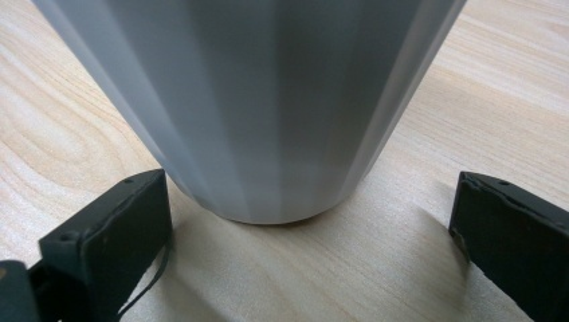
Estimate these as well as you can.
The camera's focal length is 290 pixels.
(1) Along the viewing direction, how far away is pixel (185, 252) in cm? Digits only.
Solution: 9.6
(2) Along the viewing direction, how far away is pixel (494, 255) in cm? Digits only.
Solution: 7.1
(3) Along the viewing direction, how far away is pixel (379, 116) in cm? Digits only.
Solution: 5.9
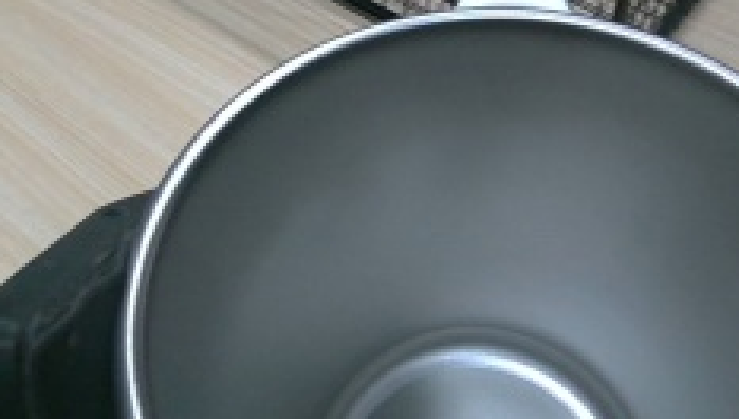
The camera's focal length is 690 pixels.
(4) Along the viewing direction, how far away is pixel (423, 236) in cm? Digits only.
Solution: 10.1
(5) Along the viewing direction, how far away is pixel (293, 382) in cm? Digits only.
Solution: 9.7
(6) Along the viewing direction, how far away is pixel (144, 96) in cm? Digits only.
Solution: 31.3
